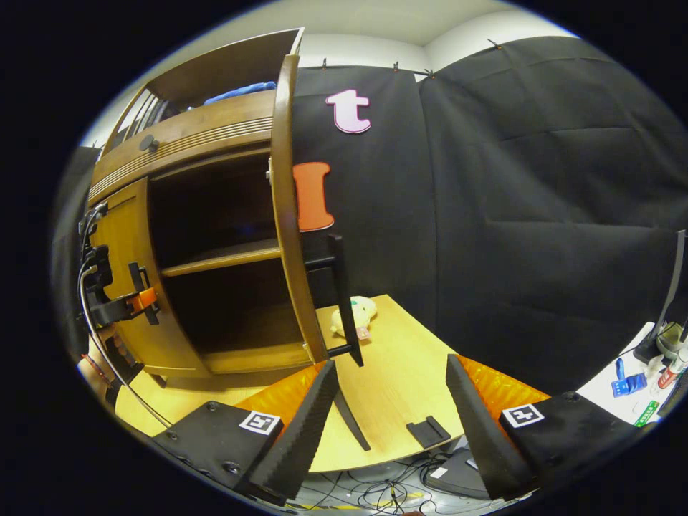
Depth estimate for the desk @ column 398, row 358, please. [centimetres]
59.1cm.
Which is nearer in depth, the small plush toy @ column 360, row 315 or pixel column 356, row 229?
The small plush toy @ column 360, row 315.
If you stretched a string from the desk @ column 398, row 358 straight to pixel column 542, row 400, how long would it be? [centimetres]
61.1cm.
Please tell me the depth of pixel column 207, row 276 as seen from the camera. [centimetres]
80.8cm.
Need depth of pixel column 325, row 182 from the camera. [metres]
0.985m.
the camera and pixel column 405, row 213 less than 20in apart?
No.
